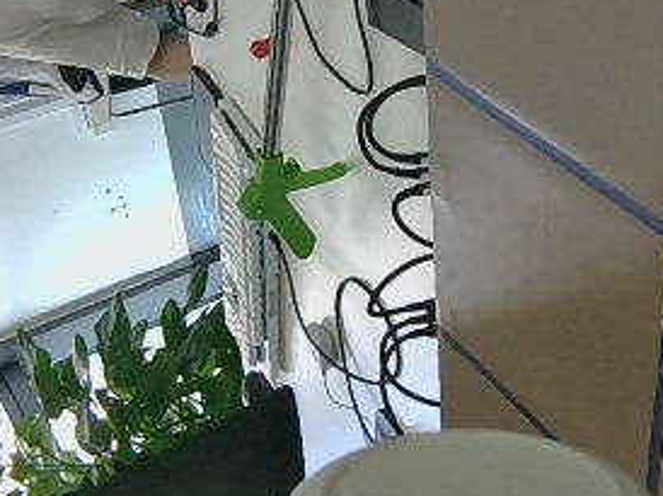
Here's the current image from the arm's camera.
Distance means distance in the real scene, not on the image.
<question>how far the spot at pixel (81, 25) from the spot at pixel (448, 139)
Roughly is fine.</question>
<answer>about 984 mm</answer>
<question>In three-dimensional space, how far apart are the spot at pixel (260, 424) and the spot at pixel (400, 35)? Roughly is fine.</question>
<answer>about 417 mm</answer>
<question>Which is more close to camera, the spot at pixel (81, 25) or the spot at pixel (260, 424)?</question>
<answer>the spot at pixel (260, 424)</answer>
